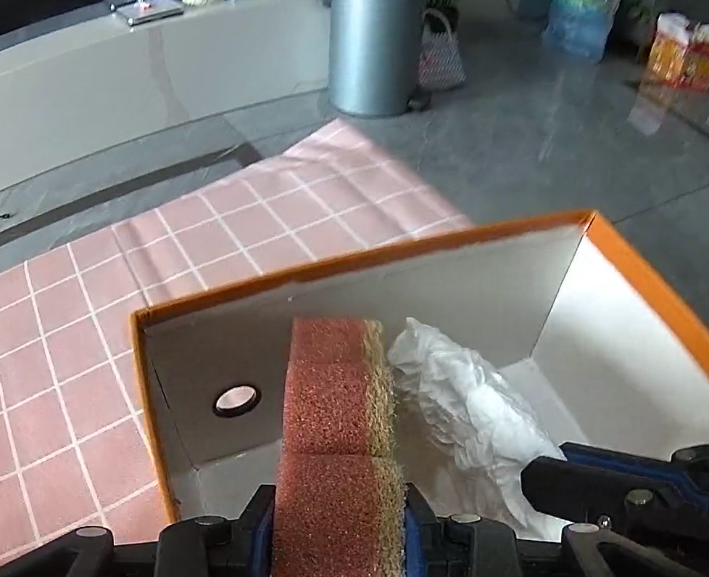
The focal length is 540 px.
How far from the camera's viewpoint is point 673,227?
3.939ft

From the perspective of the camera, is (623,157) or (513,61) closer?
(623,157)

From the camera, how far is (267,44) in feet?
4.47

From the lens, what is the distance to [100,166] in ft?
4.04

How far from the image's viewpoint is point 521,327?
0.30m

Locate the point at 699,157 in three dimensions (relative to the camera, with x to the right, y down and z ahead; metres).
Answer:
(1.163, -0.486, 1.543)

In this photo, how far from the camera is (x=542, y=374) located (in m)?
0.32

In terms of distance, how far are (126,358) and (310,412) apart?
19.9cm

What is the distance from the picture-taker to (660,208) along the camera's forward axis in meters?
1.26

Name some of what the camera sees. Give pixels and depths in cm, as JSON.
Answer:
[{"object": "open orange-rimmed white box", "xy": [673, 313], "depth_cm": 22.7}, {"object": "bag", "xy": [471, 421], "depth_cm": 19.1}, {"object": "pink checked tablecloth", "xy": [0, 392], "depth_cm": 27.0}]

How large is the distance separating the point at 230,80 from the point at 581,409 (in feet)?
4.37

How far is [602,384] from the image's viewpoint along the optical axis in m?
0.28

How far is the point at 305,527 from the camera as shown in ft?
0.38

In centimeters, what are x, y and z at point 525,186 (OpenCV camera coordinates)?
(40.9, -25.2, 125.1)

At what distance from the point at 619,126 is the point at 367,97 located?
0.85m

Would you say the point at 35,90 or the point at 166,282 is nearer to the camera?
the point at 166,282

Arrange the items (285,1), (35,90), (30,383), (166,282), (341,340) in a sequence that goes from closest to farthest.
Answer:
1. (341,340)
2. (30,383)
3. (166,282)
4. (35,90)
5. (285,1)

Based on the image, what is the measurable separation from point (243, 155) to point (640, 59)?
2025mm
